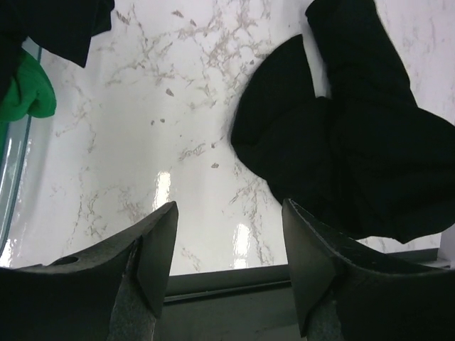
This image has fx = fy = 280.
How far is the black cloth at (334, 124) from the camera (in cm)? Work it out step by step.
True size ≈ 32.8 cm
Edges: (283, 44), (410, 240)
Size in the image = sqrt((410 - 283)^2 + (240 - 44)^2) = 234 px
Distance from the camera = focal length * true size / size in the image = 280 * 32.8 / 234 = 39.2 cm
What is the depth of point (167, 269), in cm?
12.3
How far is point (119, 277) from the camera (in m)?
0.07
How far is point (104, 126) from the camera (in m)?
0.29
